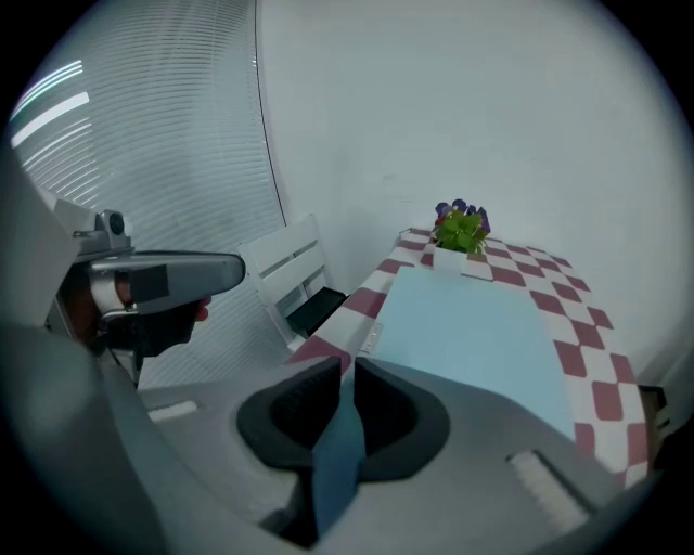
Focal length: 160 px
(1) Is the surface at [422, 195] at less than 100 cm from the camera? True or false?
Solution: true
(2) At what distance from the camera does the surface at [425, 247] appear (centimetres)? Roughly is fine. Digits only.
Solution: 45
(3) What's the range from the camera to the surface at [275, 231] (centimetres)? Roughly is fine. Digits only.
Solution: 53
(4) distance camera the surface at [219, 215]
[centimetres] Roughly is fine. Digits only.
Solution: 39
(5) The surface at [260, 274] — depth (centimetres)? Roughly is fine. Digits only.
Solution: 50
